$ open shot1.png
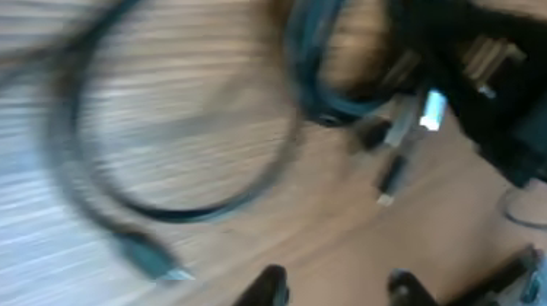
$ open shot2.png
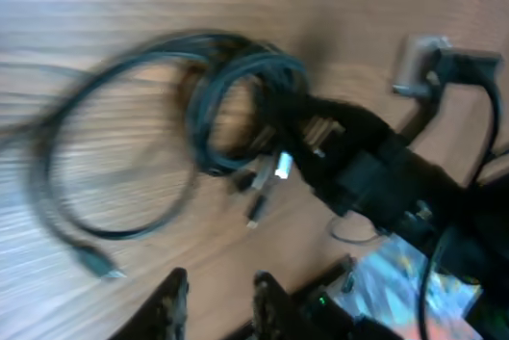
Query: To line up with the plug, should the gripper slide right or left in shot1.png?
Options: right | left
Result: left
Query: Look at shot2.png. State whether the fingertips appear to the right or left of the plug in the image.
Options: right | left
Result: right
